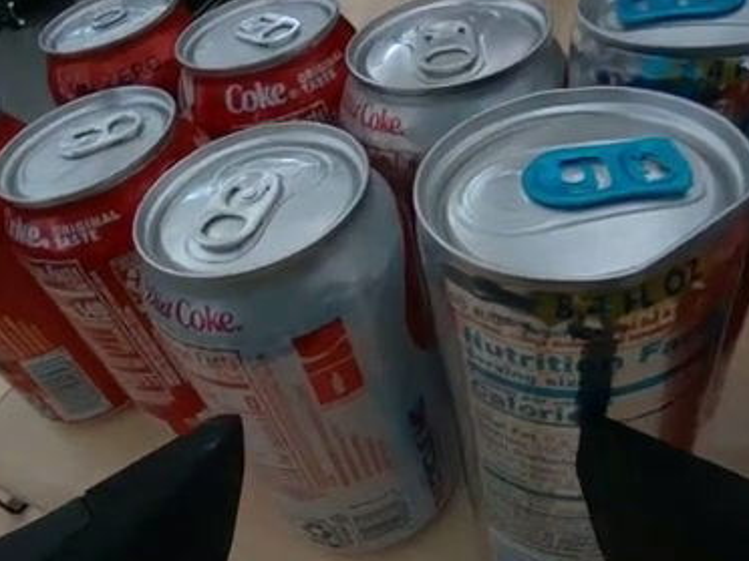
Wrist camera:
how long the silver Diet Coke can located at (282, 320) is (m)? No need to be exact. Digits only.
0.13
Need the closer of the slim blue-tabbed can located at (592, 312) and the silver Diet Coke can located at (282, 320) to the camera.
slim blue-tabbed can
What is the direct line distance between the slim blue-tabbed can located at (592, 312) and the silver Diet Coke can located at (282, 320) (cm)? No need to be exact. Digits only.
6
